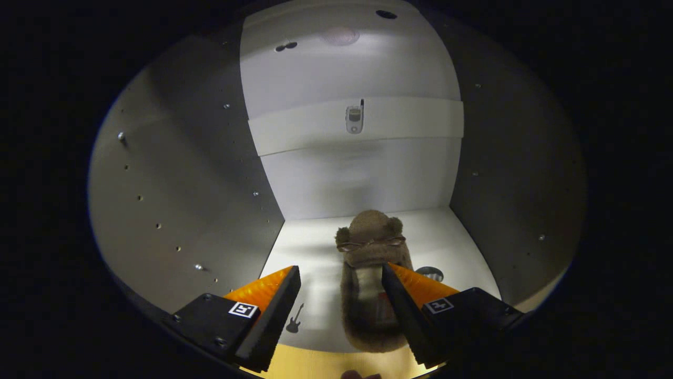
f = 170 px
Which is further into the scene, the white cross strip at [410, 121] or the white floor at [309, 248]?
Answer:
The white floor.
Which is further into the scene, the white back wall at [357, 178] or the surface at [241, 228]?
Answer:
The white back wall at [357, 178].
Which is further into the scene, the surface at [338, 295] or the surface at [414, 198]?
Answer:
The surface at [414, 198].
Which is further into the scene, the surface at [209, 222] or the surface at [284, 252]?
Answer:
The surface at [284, 252].
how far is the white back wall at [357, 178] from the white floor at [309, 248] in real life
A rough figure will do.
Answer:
0.15 m.
